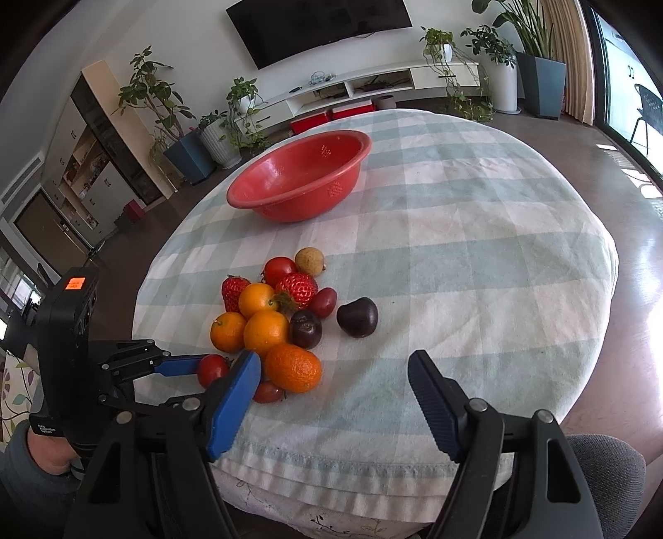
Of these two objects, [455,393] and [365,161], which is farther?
[365,161]

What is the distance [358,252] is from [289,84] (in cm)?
231.7

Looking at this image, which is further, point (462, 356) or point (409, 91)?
point (409, 91)

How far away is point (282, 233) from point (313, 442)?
0.234m

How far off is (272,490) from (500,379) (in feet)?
0.553

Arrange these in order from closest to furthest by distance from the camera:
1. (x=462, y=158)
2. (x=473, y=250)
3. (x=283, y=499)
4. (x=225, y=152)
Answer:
(x=283, y=499), (x=473, y=250), (x=462, y=158), (x=225, y=152)

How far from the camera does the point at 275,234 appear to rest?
306 mm

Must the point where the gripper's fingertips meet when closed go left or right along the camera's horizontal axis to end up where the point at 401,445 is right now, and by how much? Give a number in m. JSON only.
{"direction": "right", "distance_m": 0.041}

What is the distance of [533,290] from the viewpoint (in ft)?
0.505

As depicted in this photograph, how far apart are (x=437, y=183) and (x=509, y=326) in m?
0.189

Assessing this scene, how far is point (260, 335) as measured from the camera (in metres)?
0.182

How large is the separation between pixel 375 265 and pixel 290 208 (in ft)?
0.351

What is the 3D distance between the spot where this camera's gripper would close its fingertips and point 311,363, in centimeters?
3.8

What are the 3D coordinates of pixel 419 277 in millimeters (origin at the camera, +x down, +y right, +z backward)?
(-8, 71, -201)

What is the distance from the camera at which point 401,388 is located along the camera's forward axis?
6.02 inches

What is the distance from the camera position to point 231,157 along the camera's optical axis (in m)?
2.048

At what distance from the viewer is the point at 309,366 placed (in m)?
0.159

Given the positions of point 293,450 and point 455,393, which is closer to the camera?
point 455,393

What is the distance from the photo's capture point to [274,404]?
174mm

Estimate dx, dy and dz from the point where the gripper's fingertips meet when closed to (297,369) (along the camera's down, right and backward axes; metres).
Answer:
(0.015, -0.023, -0.026)

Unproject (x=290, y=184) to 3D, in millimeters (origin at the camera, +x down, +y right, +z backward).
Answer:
(-158, -64, -362)

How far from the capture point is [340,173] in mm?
227

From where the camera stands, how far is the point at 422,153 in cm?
31.5

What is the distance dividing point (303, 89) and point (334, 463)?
2.254 metres

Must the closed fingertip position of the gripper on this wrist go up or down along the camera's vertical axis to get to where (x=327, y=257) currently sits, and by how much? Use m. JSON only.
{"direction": "up", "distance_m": 0.067}

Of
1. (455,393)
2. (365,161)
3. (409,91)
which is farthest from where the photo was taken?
(409,91)

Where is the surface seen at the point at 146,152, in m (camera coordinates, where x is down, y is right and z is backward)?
(-1.608, -2.210, -2.093)
